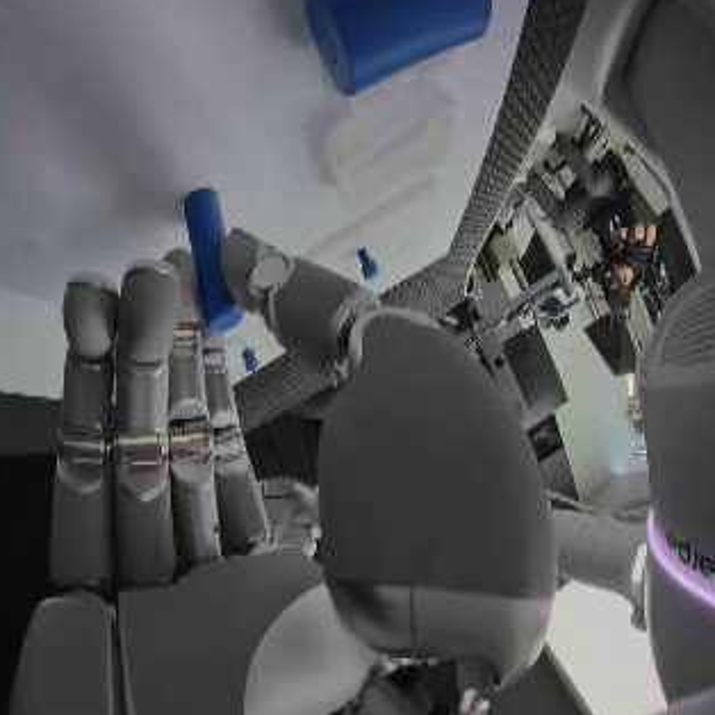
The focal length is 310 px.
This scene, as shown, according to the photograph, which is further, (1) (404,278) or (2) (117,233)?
(1) (404,278)

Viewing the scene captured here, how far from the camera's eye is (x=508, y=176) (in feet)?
0.985

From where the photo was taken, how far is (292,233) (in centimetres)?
18.9

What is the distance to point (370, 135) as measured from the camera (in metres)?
0.155

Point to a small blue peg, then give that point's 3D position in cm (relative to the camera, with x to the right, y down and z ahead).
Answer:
[208,256], at (-5.4, -3.1, 10.2)

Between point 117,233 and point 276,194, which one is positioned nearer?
point 117,233

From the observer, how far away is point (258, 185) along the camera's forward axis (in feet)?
0.452

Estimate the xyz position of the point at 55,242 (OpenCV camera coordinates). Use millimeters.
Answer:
(-119, -41, 80)

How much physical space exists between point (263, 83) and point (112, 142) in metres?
0.059

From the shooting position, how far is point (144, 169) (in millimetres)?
90

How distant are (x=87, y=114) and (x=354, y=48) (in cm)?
8.6

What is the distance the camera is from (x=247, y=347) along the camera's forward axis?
11.68 inches

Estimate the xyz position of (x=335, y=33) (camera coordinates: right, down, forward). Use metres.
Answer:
(-0.001, -0.079, 0.075)

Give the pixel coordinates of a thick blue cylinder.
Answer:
[397,14]

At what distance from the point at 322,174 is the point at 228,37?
8.8 centimetres

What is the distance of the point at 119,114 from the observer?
2.68 inches

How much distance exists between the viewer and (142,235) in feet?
0.363

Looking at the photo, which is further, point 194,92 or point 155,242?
point 155,242

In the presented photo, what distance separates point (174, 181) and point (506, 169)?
0.306m
